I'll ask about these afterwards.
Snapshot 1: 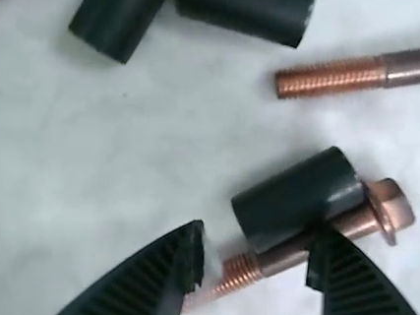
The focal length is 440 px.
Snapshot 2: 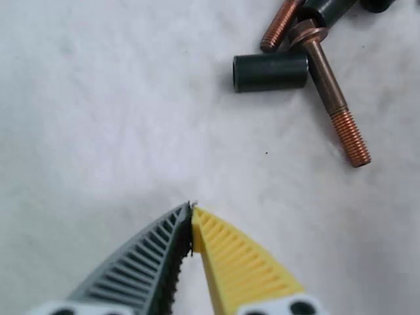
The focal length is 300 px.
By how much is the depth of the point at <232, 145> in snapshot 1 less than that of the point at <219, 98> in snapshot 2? 27 millimetres
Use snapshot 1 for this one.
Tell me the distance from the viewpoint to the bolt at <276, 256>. 124 millimetres
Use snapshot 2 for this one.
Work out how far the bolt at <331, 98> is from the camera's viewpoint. 140 millimetres
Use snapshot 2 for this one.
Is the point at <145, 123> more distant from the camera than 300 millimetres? no
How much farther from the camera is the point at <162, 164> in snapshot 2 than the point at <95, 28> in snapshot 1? 38 millimetres
